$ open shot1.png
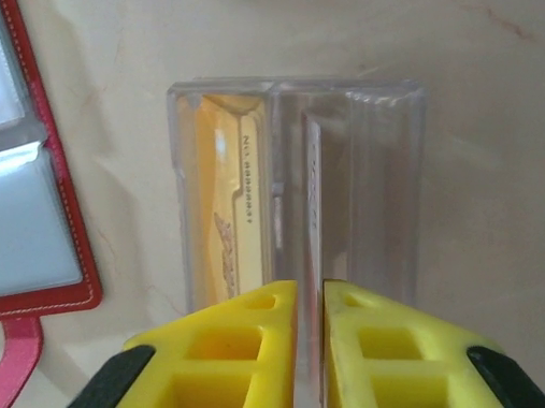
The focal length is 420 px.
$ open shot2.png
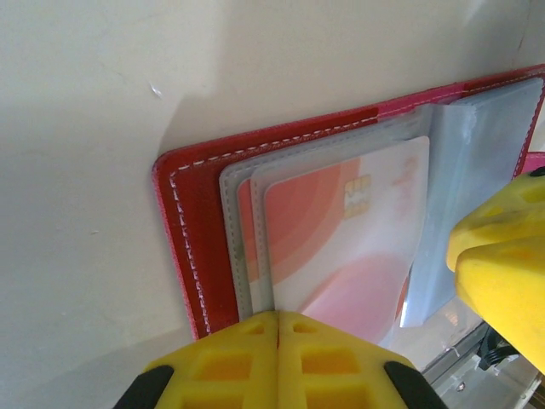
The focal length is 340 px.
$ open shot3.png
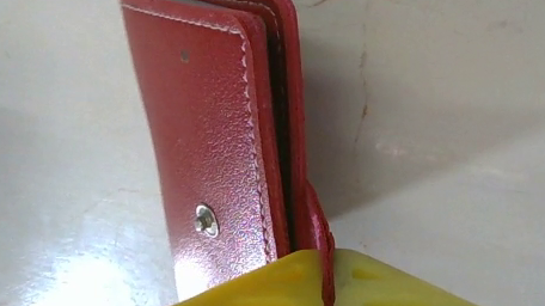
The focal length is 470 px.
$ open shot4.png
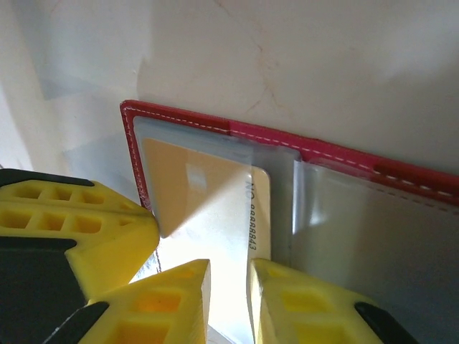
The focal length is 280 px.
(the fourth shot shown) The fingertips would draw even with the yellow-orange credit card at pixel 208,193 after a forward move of 12 millimeters.
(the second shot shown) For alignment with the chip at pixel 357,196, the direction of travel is right.
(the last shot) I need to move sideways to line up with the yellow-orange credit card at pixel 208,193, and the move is 8 millimeters to the left.
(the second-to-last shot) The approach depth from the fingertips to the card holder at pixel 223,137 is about 14 millimeters.
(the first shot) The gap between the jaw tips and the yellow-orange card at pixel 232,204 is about 43 millimeters.
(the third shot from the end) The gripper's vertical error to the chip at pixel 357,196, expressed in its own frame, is 34 millimeters up.
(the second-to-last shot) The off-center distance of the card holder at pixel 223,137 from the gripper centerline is 22 millimeters to the left.
